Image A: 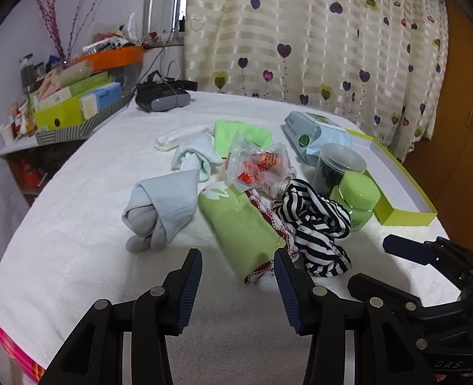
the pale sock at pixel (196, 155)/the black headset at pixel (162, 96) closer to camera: the pale sock
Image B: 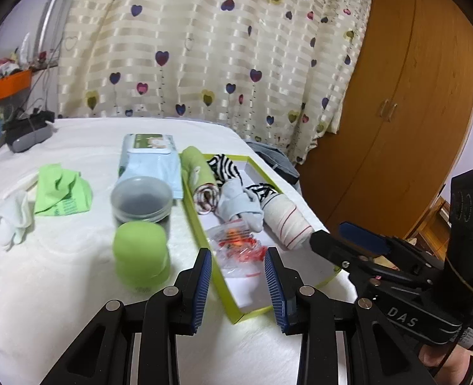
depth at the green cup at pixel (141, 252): 5.4 inches
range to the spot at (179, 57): 22.5 inches
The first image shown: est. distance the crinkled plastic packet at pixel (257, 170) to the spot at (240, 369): 7.1 inches
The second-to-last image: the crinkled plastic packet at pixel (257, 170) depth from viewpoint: 7.9 inches
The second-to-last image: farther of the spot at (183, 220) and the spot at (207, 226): the spot at (207, 226)
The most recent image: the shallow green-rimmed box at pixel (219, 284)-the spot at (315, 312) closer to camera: the spot at (315, 312)
